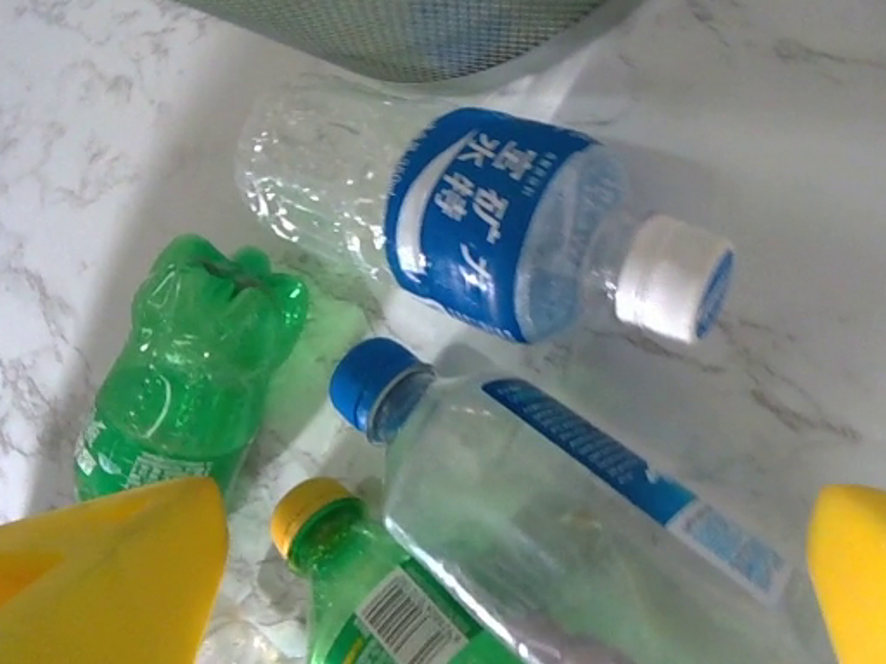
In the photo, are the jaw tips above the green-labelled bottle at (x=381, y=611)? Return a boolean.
True.
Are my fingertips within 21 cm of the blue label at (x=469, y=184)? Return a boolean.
True
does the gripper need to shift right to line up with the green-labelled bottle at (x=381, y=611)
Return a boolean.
False
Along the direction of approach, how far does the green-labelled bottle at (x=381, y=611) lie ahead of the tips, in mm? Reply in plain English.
The approach-axis offset between the TCP and the green-labelled bottle at (x=381, y=611) is 61 mm.
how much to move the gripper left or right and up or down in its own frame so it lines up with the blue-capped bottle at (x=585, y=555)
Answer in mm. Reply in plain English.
Aligning the claw with the blue-capped bottle at (x=585, y=555) in the end effector's frame takes 17 mm right and 67 mm down.
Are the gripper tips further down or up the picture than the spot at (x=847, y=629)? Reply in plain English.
The gripper tips are further up in the picture.
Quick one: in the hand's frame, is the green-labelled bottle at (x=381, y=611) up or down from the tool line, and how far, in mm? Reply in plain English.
The TCP, moving up or down in the end effector's frame to center on the green-labelled bottle at (x=381, y=611), needs to go 99 mm down.
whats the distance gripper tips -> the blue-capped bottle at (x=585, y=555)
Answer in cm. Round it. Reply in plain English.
The distance separating the blue-capped bottle at (x=585, y=555) from the fingertips is 9 cm.
